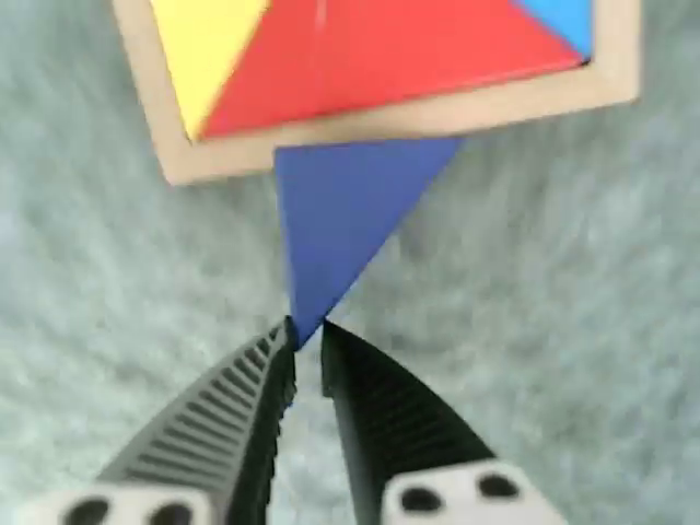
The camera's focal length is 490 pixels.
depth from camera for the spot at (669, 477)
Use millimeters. 159 mm.
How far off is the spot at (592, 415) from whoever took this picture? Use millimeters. 155 mm.
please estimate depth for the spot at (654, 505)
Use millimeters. 163 mm.
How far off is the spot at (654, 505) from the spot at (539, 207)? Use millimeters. 110 mm.
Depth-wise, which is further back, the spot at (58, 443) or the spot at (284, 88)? The spot at (58, 443).
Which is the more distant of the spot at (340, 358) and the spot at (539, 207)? The spot at (539, 207).
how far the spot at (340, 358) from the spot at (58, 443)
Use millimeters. 131 mm.
